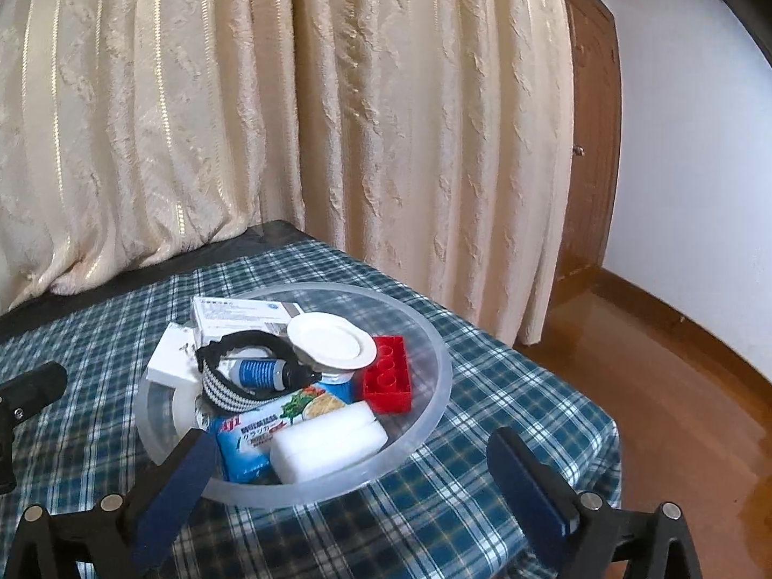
1. For my lab report, what is the width of the red toy brick near (387, 382)? Reply in plain English.
Roughly 3.4 cm.
2. Does the blue snack packet near (254, 441) or the cream curtain near (243, 118) sit farther from the camera? Reply in plain English.
The cream curtain is more distant.
3. How far does the camera sit from the red toy brick near (387, 382)? Reply in plain English.
Around 22.3 cm.
4. Between the white sponge near (329, 441) and the white lid near (332, 345), which is at greater depth? Reply in plain English.
It's the white lid.
